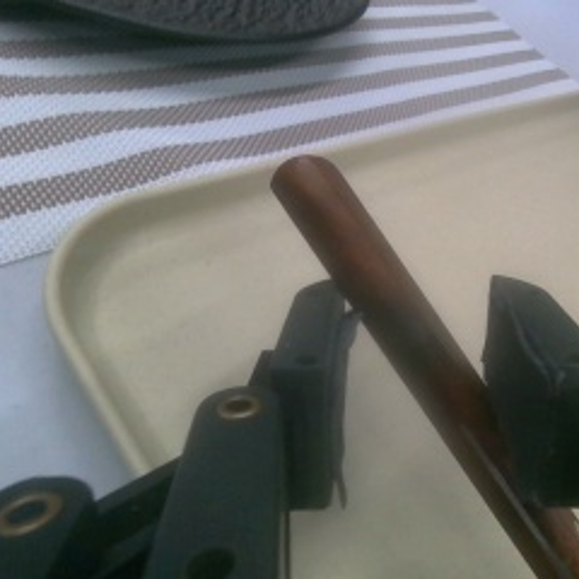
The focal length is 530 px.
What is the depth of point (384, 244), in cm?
9.1
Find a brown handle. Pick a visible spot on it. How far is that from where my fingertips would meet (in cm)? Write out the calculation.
Where the fingertips would meet: pixel (411, 324), depth ~ 11.4 cm
Brown handle: pixel (363, 264), depth ~ 8.8 cm
Forward = object depth - fingertip depth = 8.8 - 11.4 = -2.6 cm
Right of the fingertips ~ -1.0 cm
Down from the fingertips ~ -1.2 cm
Straight-line distance = sqrt(forward**2 + right**2 + down**2) = sqrt((-2.6)**2 + (-1.0)**2 + (-1.2)**2) = 3.0 cm
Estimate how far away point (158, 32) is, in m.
0.18
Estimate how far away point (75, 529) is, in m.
0.05
